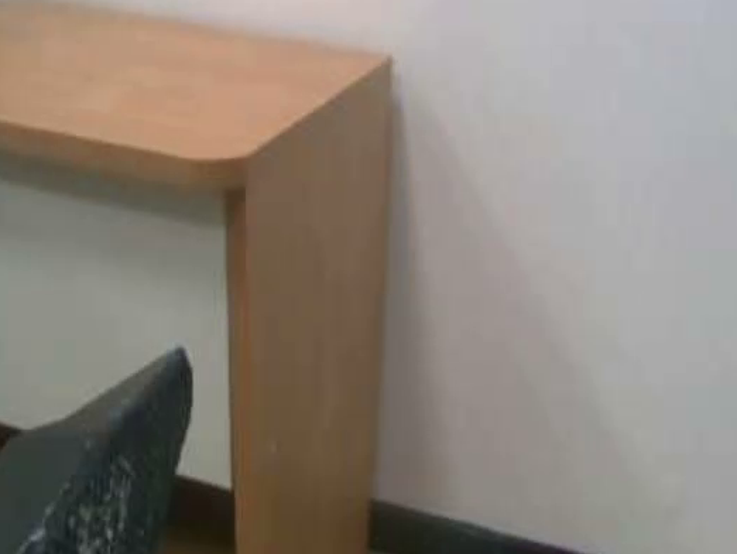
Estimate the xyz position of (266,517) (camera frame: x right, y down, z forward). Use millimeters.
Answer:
(-70, 126, 472)

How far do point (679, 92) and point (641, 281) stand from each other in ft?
0.438

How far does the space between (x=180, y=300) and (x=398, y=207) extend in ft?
1.064

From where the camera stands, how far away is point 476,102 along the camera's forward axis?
2.094 feet

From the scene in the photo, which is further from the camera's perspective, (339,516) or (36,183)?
(339,516)

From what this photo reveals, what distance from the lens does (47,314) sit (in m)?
0.438

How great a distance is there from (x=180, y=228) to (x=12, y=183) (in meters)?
0.105

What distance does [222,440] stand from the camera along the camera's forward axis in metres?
0.428

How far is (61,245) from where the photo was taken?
417 millimetres

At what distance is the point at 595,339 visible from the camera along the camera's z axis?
664mm

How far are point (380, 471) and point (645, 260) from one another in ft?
1.136

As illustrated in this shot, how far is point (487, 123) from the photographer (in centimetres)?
64.0

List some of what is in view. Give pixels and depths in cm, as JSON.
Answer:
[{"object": "table", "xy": [20, 82], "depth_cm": 45.9}]

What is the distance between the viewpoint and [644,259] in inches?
24.64

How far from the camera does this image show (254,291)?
1.336 feet

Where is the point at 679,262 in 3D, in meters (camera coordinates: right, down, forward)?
(0.288, -0.011, 0.616)

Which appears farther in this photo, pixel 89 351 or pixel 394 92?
pixel 394 92

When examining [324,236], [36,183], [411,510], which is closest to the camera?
[36,183]
